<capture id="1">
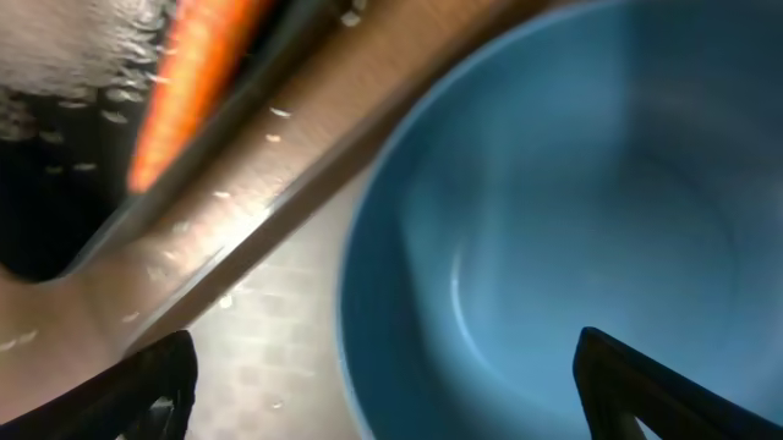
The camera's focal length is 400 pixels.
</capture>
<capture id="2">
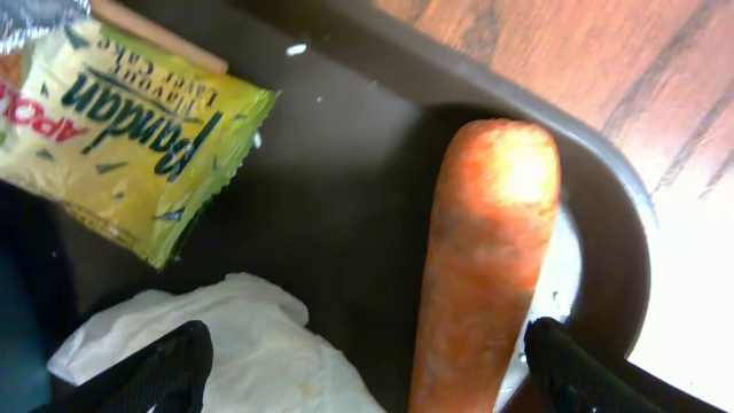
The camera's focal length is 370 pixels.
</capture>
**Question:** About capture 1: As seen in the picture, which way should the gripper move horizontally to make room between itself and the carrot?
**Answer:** right

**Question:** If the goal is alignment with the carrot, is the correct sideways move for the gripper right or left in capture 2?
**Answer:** right

